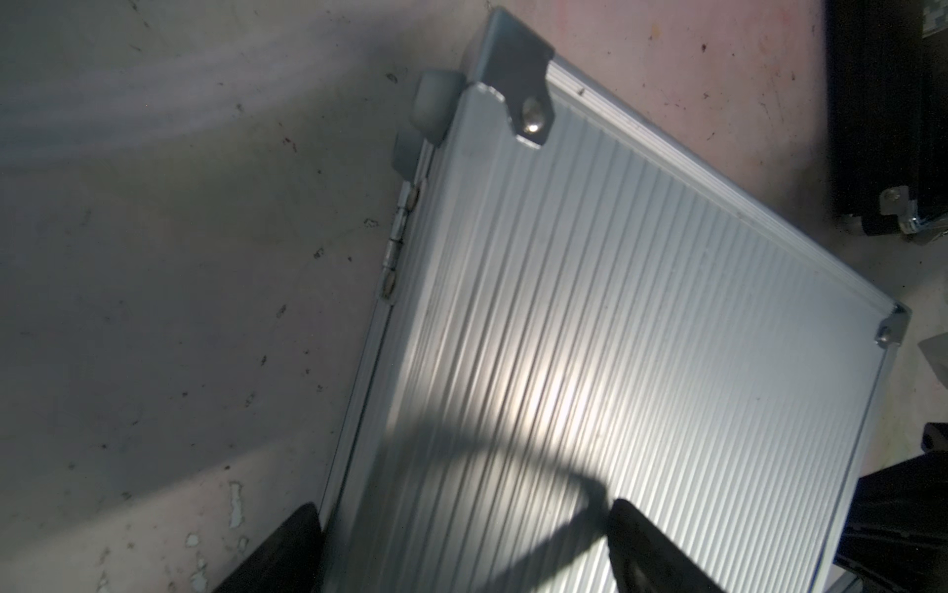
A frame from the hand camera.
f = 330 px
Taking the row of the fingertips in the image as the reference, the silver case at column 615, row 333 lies above it.
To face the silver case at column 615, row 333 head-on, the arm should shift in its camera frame up.
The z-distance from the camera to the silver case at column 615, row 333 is 91 mm.
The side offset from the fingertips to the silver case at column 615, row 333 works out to 41 mm to the right.
